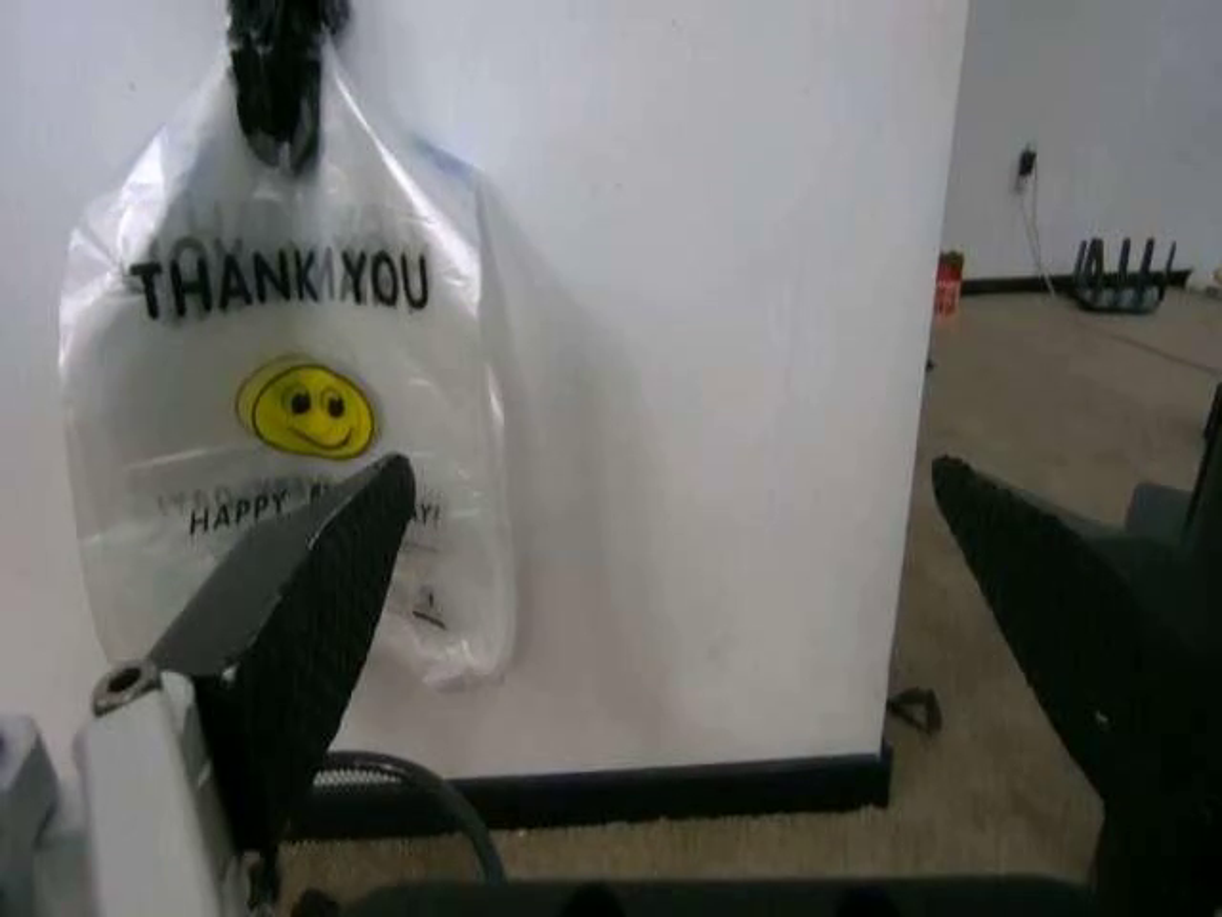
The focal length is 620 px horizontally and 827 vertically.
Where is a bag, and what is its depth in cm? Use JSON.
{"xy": [287, 383], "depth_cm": 49.7}
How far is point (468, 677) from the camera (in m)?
0.495
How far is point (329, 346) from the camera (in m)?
0.482
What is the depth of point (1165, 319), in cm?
227.9
